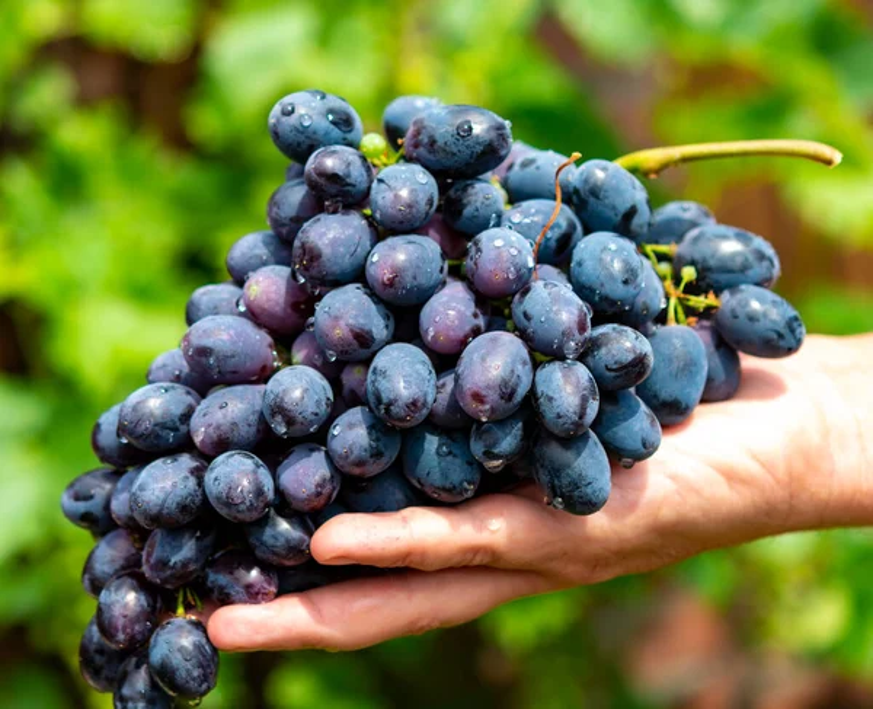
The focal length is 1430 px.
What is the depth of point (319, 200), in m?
0.34
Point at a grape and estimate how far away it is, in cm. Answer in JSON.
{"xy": [457, 140], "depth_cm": 33.3}
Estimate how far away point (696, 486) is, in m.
0.36
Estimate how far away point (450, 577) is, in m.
0.35
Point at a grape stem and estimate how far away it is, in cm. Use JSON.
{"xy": [726, 149], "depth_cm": 36.2}
